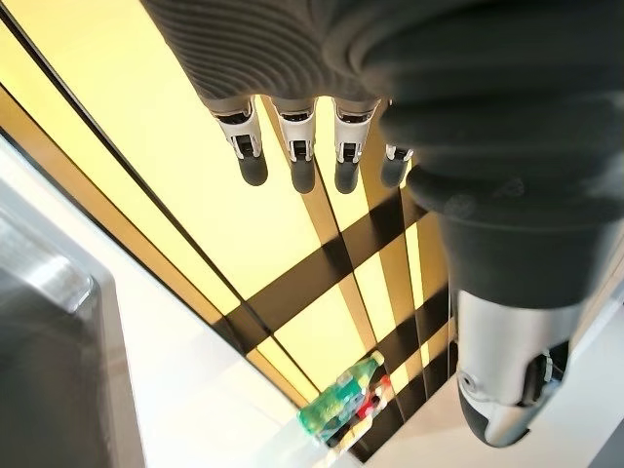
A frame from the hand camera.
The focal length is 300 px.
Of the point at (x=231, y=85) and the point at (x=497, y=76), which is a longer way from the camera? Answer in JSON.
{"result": "point at (x=231, y=85)"}
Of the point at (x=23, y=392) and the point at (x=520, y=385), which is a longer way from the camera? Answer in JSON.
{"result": "point at (x=23, y=392)"}
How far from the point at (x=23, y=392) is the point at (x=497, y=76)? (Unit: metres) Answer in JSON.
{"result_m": 0.343}
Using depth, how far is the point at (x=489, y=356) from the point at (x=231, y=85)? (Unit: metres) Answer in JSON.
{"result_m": 0.110}
